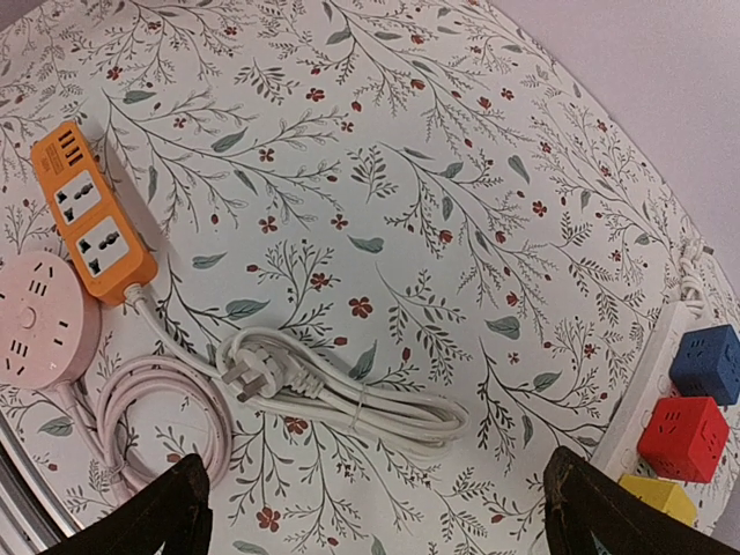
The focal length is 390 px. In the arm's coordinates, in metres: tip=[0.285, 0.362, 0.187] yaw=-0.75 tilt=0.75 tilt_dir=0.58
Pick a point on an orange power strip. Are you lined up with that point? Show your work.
Orange power strip: pixel (111, 259)
Spot straight below the gripper: (319, 424)
Error right in the picture: about -0.149 m
Error up in the picture: about 0.102 m
Picture right, in the arm's axes = (cos(yaw), sin(yaw)) = (cos(-0.75), sin(-0.75)) = (0.732, -0.682)
Picture up, in the arm's axes = (-sin(yaw), cos(yaw)) = (0.682, 0.732)
Move = error right * picture right + error up * picture up = -0.149 * (0.732, -0.682) + 0.102 * (0.682, 0.732) = (-0.040, 0.176) m
New position = tip + move = (0.285, 0.362) + (-0.040, 0.176) = (0.245, 0.538) m
Distance to move = sqrt((-0.040)^2 + 0.176^2) = 0.180 m
Lined up (within 0.02 m)? 0.180 >= 0.02, so no
